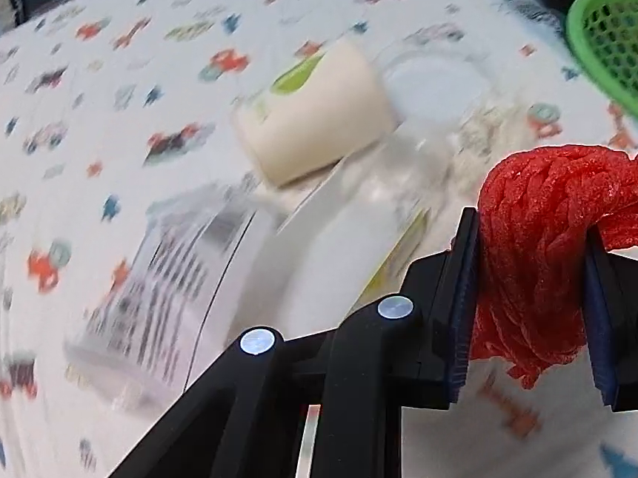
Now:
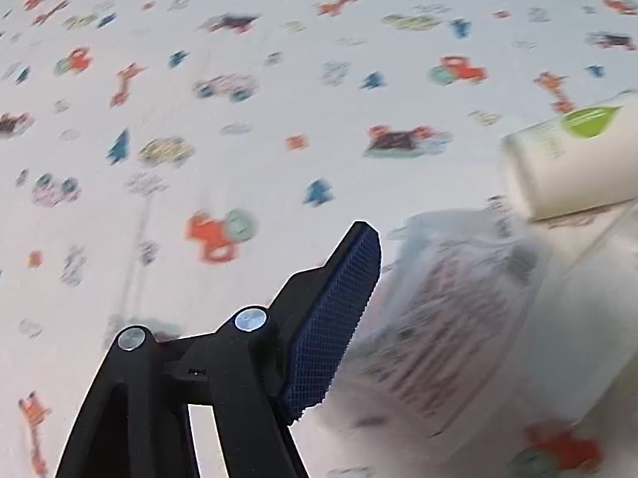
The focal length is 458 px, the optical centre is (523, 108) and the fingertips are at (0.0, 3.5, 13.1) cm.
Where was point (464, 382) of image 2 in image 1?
[183, 345]
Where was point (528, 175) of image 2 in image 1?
[248, 143]
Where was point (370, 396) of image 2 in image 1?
[124, 369]
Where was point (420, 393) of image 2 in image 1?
[158, 361]
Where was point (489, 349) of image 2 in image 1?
[192, 310]
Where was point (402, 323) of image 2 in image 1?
[122, 297]
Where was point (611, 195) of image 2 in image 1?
[342, 144]
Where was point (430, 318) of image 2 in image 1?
[140, 288]
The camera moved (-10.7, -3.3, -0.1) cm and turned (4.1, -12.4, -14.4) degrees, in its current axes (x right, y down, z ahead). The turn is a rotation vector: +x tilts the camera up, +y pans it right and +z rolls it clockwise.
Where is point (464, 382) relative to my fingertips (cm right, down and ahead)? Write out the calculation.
Match in image 1: (183, 345)
Lens distortion: too large to triangulate
Estimated depth ≈ 15.3 cm
Right of the camera ≈ -2.2 cm
Down from the camera ≈ 10.6 cm
Offset = (right, down, depth) - fingertips = (-2.2, 10.6, 15.3) - (0.0, 3.5, 13.1) = (-2.2, 7.1, 2.2) cm
Between the fingers? no
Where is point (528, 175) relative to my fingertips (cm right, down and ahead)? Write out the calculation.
Match in image 1: (248, 143)
Lens distortion: too large to triangulate
Estimated depth ≈ 24.8 cm
Right of the camera = (x - centre x) * depth / focal length = (528 - 523) * 24.8 / 458 = 0.3 cm
Down from the camera = (y - centre y) * depth / focal length = (175 - 108) * 24.8 / 458 = 3.6 cm
Offset = (right, down, depth) - fingertips = (0.3, 3.6, 24.8) - (0.0, 3.5, 13.1) = (0.3, 0.1, 11.7) cm
Between the fingers? no
